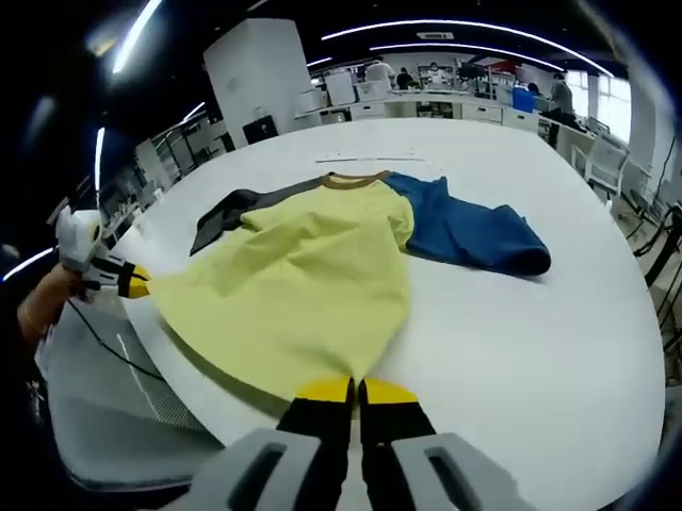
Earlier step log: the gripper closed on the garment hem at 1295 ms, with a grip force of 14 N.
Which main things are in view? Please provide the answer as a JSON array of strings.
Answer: ["shirt", "white table", "two grippers", "chair", "ceiling lights", "people"]
Please tell me the depth of the spot at pixel (195, 192) as seen from the camera. No need to be exact.
Answer: I'd estimate 756mm.
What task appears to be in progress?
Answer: A garment is being spread out or folded on the table with two grippers.
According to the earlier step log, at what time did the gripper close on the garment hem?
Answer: The gripper closed on the garment hem at 1295 ms.
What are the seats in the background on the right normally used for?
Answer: Sitting on.
